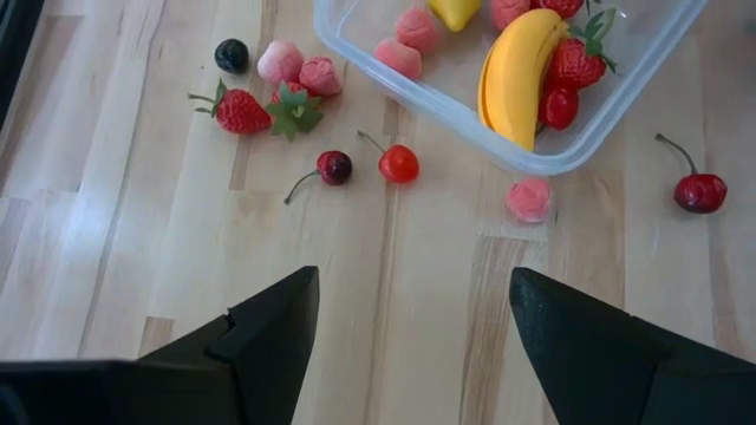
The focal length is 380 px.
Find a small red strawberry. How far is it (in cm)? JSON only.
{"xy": [242, 118], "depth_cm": 26.6}
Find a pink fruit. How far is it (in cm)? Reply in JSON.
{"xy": [399, 57], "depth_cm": 24.7}
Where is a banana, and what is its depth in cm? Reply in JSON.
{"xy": [526, 43], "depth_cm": 22.4}
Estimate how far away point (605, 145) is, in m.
0.238
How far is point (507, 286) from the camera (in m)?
0.230
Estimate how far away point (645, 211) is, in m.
0.226
